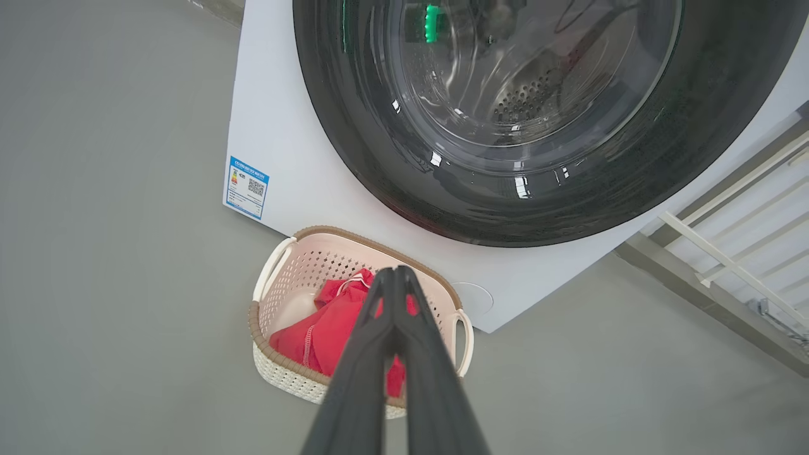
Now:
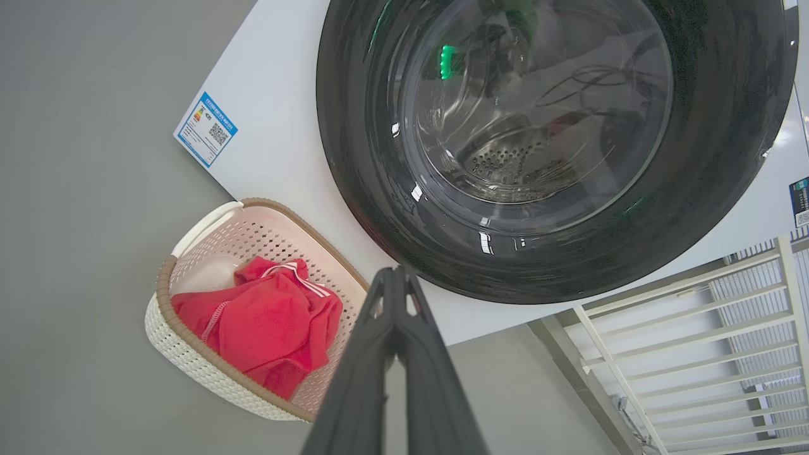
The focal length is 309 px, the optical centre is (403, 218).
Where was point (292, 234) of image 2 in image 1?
[347, 249]
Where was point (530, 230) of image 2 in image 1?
[571, 154]
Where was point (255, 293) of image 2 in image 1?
[333, 311]
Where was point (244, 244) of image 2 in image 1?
[313, 273]
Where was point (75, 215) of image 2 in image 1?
[169, 297]
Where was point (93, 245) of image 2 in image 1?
[192, 316]
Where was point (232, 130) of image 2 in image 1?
[265, 179]
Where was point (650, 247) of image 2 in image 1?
[719, 117]
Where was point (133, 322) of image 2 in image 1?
[246, 370]
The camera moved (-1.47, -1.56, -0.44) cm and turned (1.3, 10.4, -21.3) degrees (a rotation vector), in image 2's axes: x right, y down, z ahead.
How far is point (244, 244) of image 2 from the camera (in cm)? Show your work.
Same point in image 1: (313, 273)
Lens distortion: small
Corrected for the turn = (313, 273) rotated by (-1.3, -10.4, 21.3) degrees = (232, 234)
Parallax in x = 232 - 244 = -12 px
Pixels from centre = 232 - 403 = -171 px
Depth = (focal length * move right - pixels from centre * move ahead) / parallax = (309 * (-1.47) - (-171) * (-0.44)) / (-12) = (-454.23 - 75.24) / (-12) = -529.47 / (-12) = 44.1 cm
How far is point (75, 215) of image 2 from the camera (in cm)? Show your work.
Same point in image 1: (169, 297)
Lens distortion: too large to triangulate
Depth ~ 34.2 cm
